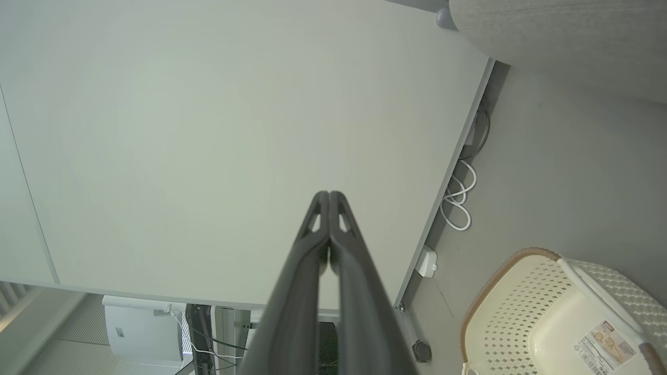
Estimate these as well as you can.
The camera depth at the spot at x=113, y=115 is 58.9 cm.
Out of the spot at x=566, y=265 and the spot at x=368, y=180, closest to the camera is the spot at x=566, y=265.
As far as I can tell, the spot at x=324, y=52 is 57.0 cm from the camera.
In camera coordinates, the spot at x=347, y=142 has a depth of 66.4 cm.
Of the spot at x=148, y=224 and the spot at x=557, y=310, the one sitting further away is the spot at x=148, y=224.
